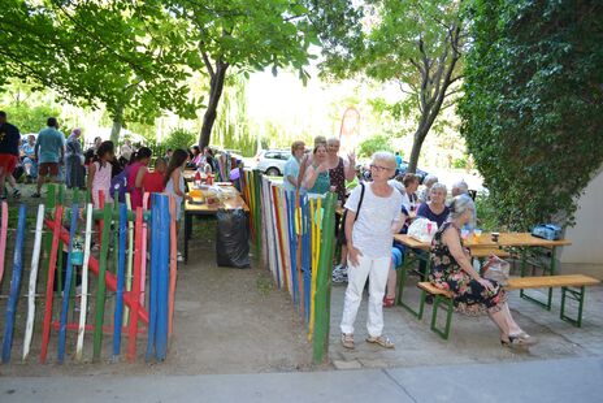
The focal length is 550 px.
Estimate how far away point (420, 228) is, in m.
6.30
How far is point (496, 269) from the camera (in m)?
5.55
